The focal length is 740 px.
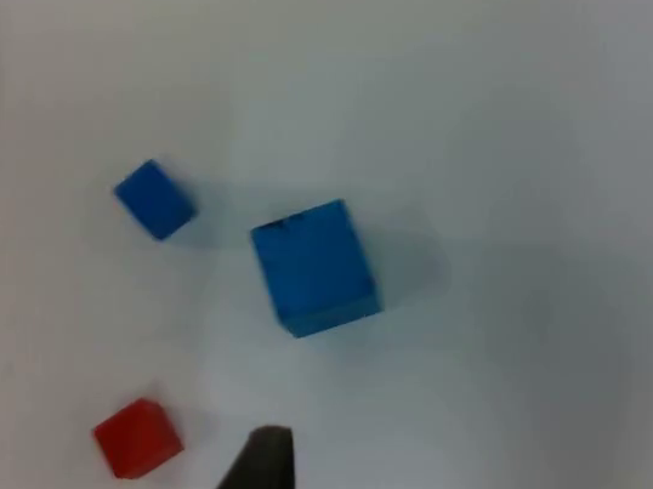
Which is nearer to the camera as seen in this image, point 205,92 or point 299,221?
point 299,221

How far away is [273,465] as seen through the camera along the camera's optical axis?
3.86 inches

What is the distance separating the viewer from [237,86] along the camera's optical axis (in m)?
0.44

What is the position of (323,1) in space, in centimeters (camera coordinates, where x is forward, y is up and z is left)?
(45.3, 14.5, 0.2)

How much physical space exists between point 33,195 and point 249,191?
0.429ft

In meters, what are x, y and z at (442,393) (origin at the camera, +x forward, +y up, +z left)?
(0.374, -0.076, -0.059)

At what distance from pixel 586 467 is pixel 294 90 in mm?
258

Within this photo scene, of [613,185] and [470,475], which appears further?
[613,185]

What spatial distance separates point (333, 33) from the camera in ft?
1.46

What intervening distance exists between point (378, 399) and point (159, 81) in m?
0.23

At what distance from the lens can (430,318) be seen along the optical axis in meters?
0.39

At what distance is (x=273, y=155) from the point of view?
427 millimetres

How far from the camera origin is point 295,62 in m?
0.44

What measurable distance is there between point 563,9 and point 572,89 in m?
0.05

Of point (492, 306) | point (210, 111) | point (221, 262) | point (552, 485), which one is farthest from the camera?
point (210, 111)

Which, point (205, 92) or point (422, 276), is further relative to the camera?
point (205, 92)

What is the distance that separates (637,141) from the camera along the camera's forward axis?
0.40m

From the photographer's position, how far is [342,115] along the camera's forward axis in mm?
428

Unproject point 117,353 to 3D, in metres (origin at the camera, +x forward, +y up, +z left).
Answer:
(0.406, -0.060, 0.115)

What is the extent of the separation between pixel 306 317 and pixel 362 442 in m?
0.08

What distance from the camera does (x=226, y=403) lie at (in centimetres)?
38.9

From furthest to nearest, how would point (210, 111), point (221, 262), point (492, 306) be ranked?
point (210, 111)
point (221, 262)
point (492, 306)

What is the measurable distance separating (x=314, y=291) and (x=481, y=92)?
15.9 centimetres
